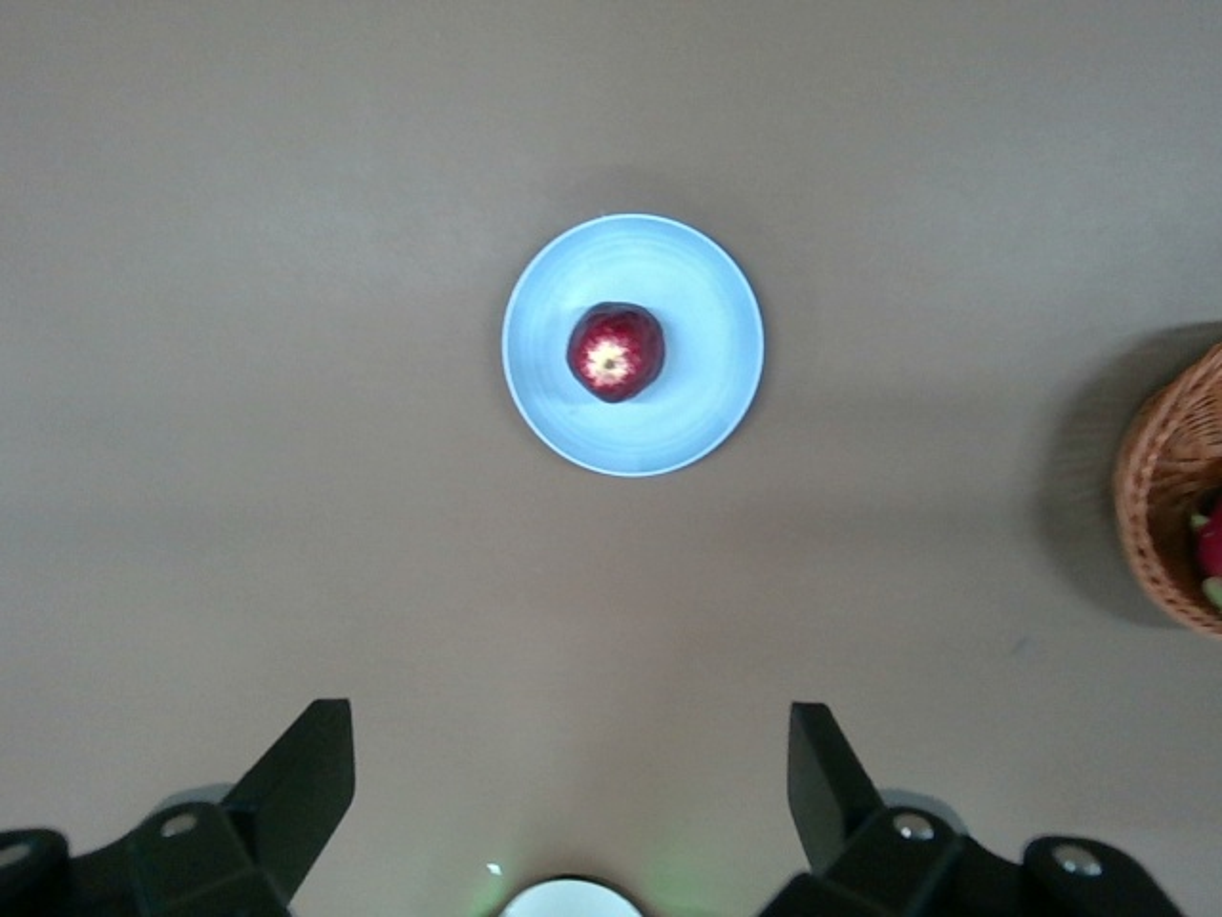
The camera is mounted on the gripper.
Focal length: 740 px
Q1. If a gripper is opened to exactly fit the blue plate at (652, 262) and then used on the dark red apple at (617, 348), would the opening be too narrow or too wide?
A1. too wide

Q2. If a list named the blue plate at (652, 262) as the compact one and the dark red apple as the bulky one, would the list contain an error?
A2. yes

